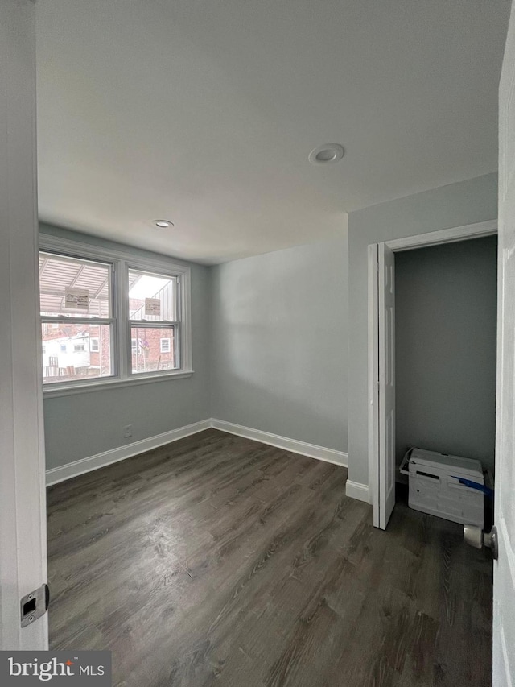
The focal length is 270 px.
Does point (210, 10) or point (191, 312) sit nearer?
point (210, 10)

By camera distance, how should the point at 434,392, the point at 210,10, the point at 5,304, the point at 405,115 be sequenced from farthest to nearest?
the point at 434,392
the point at 405,115
the point at 210,10
the point at 5,304

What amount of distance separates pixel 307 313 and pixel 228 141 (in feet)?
6.60

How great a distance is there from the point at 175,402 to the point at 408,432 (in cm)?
279

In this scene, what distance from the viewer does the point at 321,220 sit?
248 centimetres

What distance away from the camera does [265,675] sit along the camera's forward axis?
3.71 feet

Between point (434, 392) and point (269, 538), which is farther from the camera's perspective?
point (434, 392)

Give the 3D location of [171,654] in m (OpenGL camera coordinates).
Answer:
(-0.38, -1.38, -1.20)

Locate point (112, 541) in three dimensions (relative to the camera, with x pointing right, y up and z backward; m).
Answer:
(-1.00, -1.36, -1.87)

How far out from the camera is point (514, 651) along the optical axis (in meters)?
0.45

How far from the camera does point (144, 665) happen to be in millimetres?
1163

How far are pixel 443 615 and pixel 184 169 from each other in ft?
9.28

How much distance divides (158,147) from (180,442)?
322cm

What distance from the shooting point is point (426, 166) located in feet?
5.49

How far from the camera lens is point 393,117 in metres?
1.30

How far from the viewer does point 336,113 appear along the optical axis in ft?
4.19

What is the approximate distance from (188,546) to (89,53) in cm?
257

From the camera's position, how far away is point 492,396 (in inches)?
85.7

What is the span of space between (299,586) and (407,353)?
78.4 inches

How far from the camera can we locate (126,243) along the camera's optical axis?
3.10 metres

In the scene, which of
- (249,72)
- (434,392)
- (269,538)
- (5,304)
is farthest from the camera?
(434,392)

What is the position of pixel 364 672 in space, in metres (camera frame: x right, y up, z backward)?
(0.45, -1.38, -1.14)

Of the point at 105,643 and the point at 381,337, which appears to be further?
the point at 381,337
